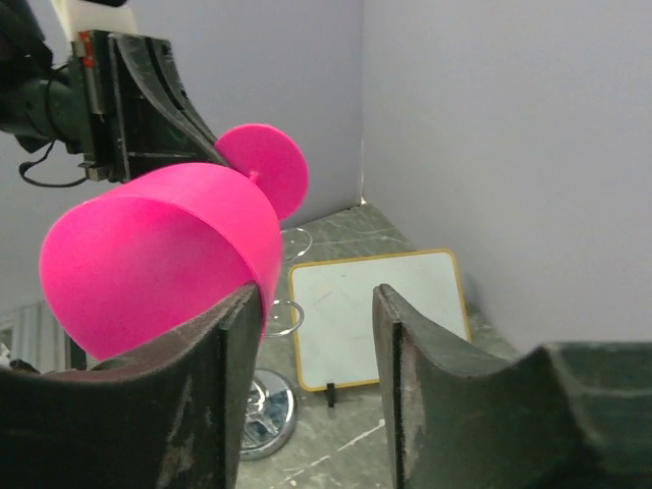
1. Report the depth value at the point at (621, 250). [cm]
48.8 cm
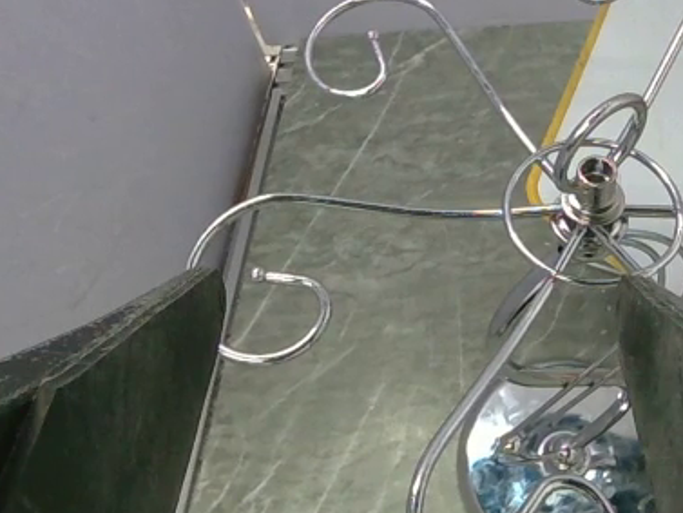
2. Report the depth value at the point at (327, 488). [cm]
51.8 cm
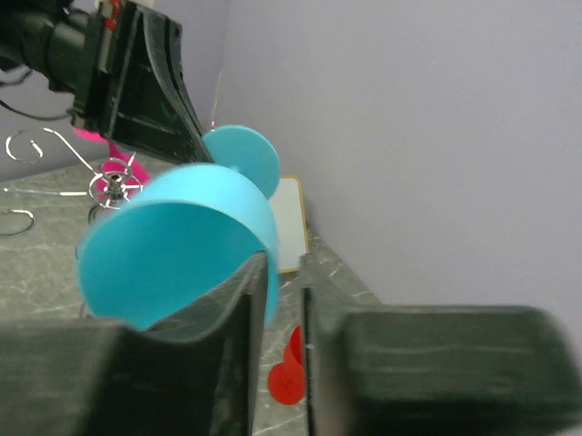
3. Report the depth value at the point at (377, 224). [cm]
76.1 cm
